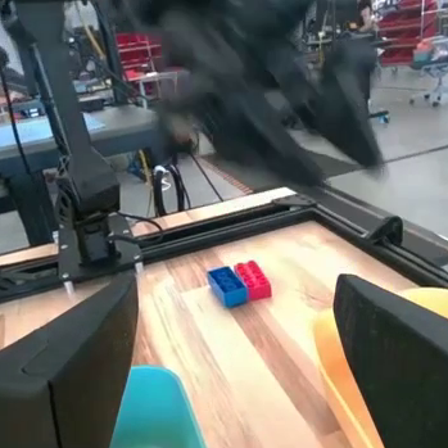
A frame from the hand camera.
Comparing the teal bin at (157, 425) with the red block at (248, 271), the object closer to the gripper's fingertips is the teal bin.
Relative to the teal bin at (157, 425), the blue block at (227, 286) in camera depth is farther.
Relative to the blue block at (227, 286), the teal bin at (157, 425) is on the left in the image.
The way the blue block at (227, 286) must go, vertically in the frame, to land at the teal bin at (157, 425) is down.
